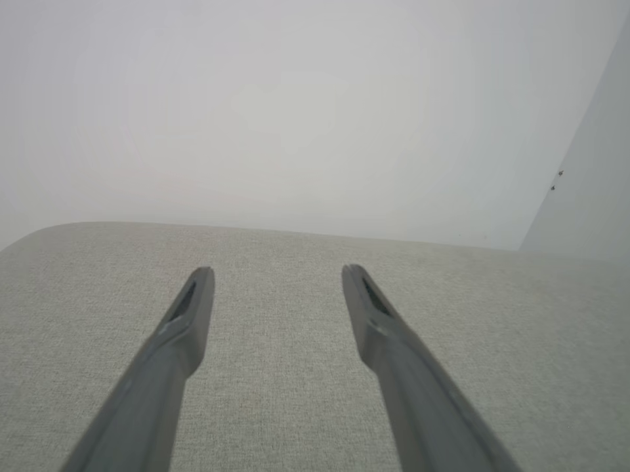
What distance separates point (436, 266) from the camera?
Answer:
47.4 cm
For my depth test, please say which of point (483, 176) and point (83, 198) is the farther object.
Answer:
point (483, 176)
Which has the larger distance to the camera, point (280, 348) or point (597, 292)?
Answer:
point (597, 292)
Tell me how far it is between point (280, 348) and point (597, 292).
Answer:
48.3 cm
How far off is point (548, 75) from whoever took this picture?
Answer:
66.8 cm
From the viewpoint of this shot, is point (422, 94) under 30 cm away?
Answer:
no
